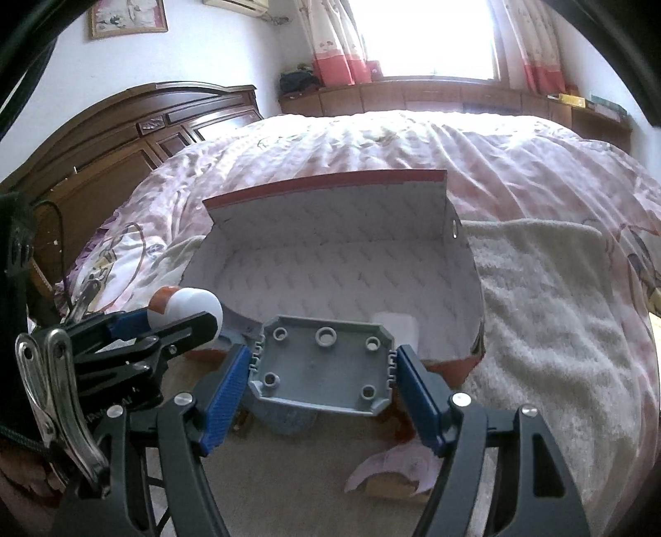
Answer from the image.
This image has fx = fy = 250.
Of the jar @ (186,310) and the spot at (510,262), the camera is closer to the jar @ (186,310).
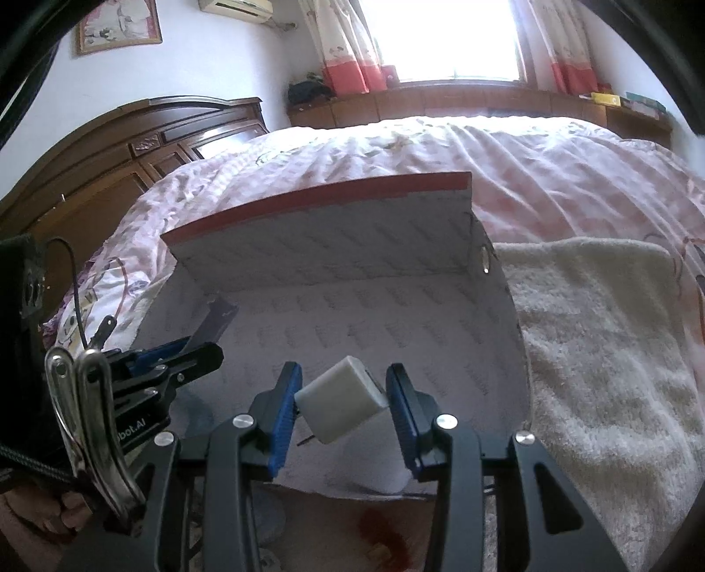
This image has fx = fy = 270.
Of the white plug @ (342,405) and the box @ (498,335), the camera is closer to the white plug.
